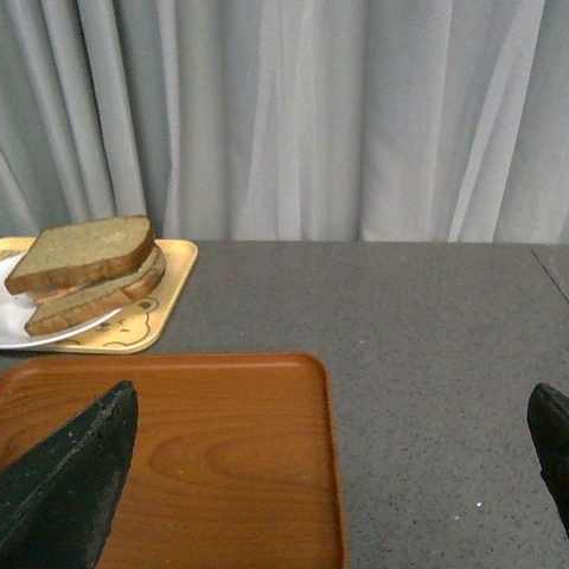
To grasp the wooden tray near 212,464, the jaws have to slide left.
In the pointing direction, the distance still to close between the jaws and the wooden tray near 212,464 is 172 millimetres.
Per the wrist feed, pointing the jaws at the wooden tray near 212,464 needs a move down.
